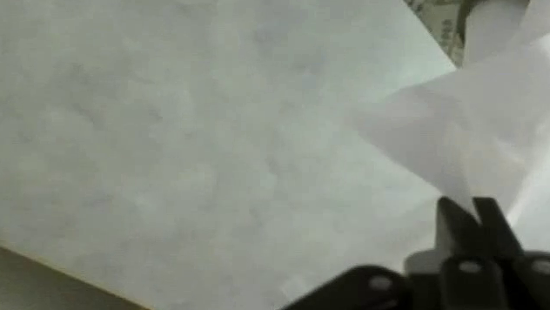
Given the point at column 21, row 167 and the point at column 264, row 143, return the one farther from the camera.
point at column 21, row 167
Given the point at column 299, row 46 and the point at column 27, row 37, return the one farther from the camera.
point at column 27, row 37
If I'm looking through this camera, how far away is the point at column 271, row 219 (centimetres)? Number only.
58.6
Camera-to-point at column 193, row 156 range (centimetres)? Number only.
57.5
